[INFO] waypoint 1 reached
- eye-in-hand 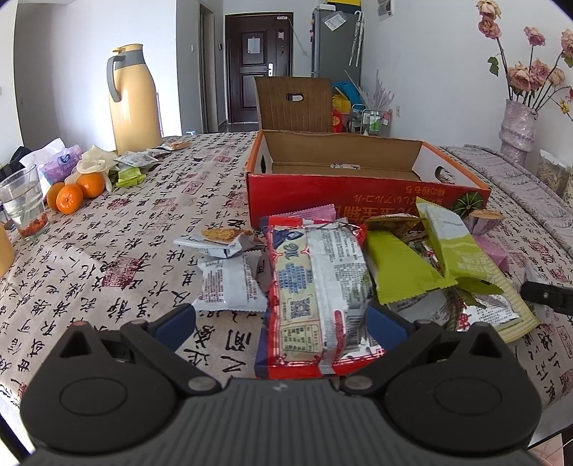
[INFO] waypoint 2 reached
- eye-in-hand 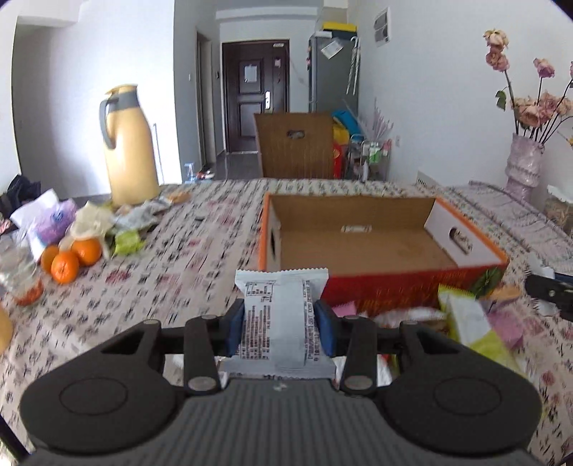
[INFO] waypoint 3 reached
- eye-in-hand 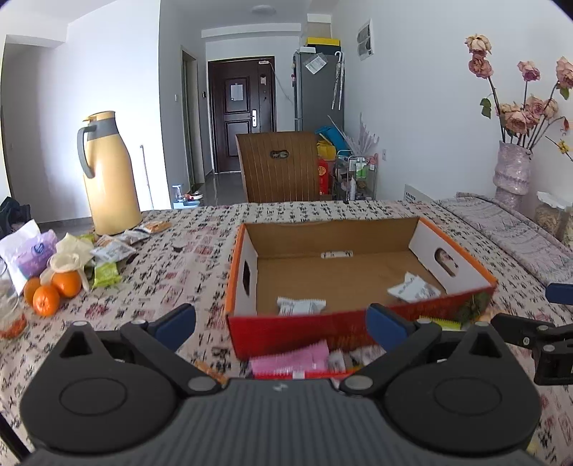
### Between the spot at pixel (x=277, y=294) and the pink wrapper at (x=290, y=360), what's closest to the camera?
pink wrapper at (x=290, y=360)

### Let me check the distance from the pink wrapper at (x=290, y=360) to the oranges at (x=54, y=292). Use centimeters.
38.4

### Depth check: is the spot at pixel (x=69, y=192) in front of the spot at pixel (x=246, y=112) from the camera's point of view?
yes

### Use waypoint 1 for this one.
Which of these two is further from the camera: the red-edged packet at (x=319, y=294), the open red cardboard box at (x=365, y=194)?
open red cardboard box

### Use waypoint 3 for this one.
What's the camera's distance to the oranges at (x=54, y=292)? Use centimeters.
30.9

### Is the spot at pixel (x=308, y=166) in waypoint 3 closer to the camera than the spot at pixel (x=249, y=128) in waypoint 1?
yes

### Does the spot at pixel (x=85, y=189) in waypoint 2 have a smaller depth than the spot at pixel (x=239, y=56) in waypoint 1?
yes

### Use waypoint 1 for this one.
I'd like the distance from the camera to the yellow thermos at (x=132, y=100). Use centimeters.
54.1

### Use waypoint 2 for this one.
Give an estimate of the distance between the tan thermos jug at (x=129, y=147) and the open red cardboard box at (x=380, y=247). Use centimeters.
59.4

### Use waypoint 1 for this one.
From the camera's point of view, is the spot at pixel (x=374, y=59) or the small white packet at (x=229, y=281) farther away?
spot at pixel (x=374, y=59)

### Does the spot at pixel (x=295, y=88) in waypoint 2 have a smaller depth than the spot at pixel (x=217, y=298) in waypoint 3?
no

